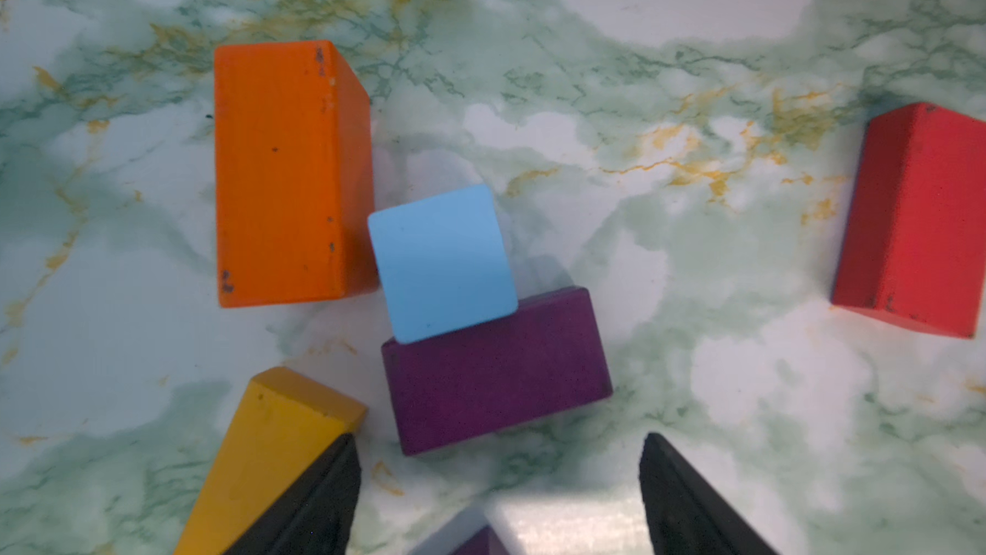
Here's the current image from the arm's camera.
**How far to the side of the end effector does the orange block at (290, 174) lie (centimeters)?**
Left 4.8cm

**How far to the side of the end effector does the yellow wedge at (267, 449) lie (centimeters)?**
Left 6.0cm

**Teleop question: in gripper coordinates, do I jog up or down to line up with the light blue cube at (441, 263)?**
Up

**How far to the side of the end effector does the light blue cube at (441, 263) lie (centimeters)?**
Left 1.2cm

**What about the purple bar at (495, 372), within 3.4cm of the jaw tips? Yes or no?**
Yes

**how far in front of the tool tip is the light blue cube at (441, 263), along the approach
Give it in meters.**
0.015m

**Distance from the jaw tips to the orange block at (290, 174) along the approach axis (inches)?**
0.9in

